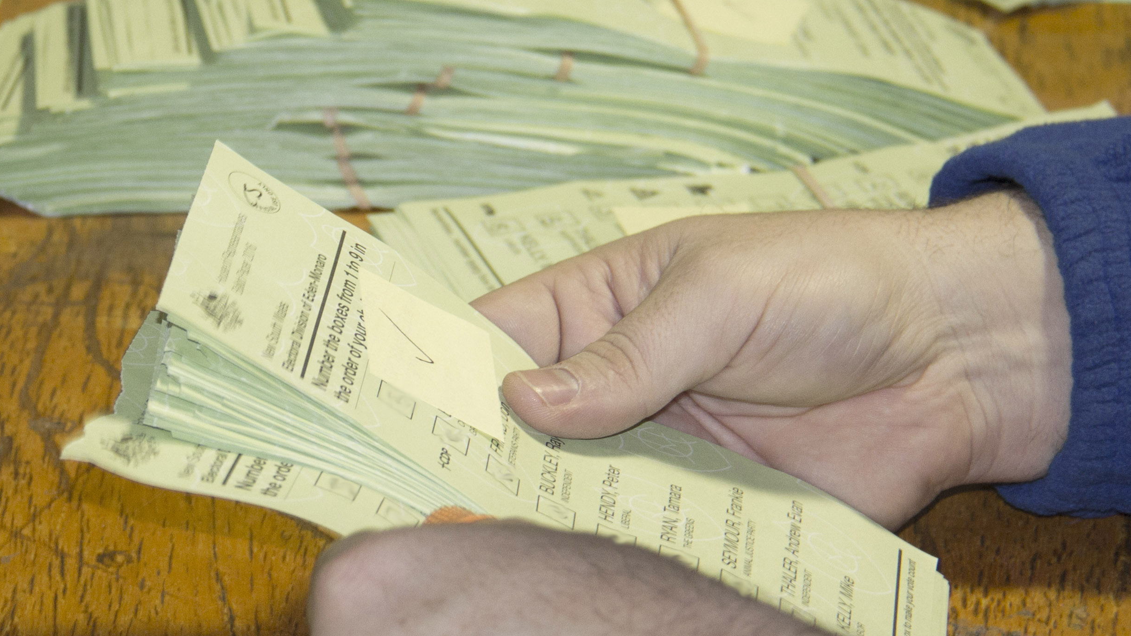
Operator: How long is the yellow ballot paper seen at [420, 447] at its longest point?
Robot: 17.5 cm.
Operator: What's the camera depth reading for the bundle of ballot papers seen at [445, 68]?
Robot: 60.0 cm.
